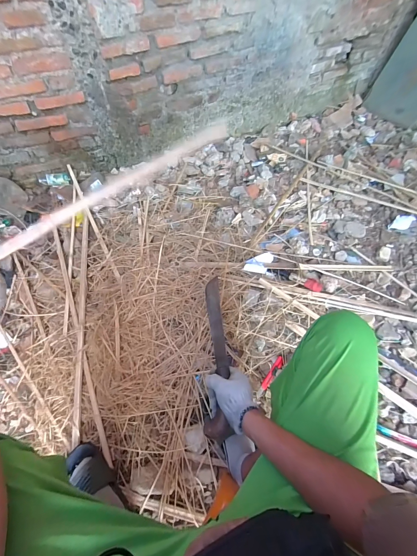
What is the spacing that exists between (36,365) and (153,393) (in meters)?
0.41

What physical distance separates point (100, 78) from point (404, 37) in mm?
2045

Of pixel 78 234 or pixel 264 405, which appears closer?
pixel 264 405

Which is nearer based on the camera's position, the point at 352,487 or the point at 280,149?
the point at 352,487

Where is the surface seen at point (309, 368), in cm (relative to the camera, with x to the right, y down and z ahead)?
(19.4, 17.5, 51.0)

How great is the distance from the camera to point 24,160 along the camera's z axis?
4.113 ft

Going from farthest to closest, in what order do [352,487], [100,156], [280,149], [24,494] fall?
[280,149] → [100,156] → [352,487] → [24,494]

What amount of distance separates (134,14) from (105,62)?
208 mm

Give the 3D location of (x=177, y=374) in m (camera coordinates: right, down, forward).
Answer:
(-0.100, 0.308, 0.847)

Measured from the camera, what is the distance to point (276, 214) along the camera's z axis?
50.85 inches

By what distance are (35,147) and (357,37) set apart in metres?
2.00

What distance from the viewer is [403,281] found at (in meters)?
1.04

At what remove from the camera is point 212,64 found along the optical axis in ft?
4.40

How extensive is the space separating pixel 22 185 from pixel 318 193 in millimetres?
1492

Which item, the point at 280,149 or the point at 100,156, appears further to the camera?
the point at 280,149

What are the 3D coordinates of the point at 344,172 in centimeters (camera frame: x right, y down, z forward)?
(75.0, -58.1, 146.3)

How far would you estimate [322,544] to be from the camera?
9.26 inches

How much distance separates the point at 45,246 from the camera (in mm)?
1126

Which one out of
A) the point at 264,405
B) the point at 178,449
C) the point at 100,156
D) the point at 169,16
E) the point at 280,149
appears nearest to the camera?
the point at 178,449

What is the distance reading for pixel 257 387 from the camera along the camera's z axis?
33.40 inches

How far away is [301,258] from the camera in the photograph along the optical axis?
112.8 centimetres

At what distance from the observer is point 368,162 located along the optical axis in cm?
153.6

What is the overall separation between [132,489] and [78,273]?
75.6cm
